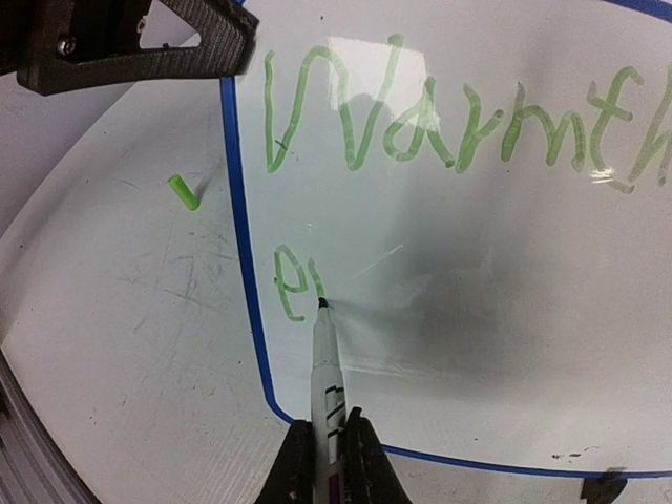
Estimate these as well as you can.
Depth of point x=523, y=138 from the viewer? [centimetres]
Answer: 8.6 centimetres
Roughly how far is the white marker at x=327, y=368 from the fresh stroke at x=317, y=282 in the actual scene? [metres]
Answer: 0.037 metres
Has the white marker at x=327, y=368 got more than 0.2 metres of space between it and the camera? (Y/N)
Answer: N
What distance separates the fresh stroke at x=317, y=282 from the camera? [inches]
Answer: 5.2 inches
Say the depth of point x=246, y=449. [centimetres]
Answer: 20.5 centimetres
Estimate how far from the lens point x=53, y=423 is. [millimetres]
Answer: 232 millimetres
